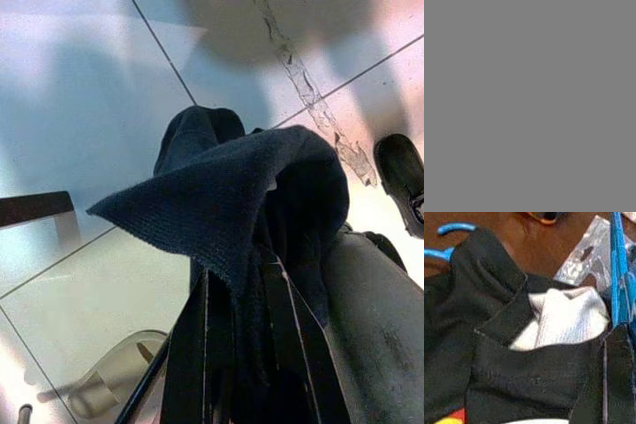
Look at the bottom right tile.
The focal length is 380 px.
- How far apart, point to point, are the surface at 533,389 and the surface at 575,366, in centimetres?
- About 2.5 centimetres.
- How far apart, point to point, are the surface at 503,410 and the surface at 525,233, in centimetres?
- About 27.8 centimetres.
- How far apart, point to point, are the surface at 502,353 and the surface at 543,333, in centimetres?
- About 2.8 centimetres.
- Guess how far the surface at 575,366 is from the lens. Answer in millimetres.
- Around 207 millimetres.
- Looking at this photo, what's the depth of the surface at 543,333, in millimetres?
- The surface at 543,333 sits about 229 millimetres away.
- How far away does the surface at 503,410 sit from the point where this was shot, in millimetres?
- About 205 millimetres.
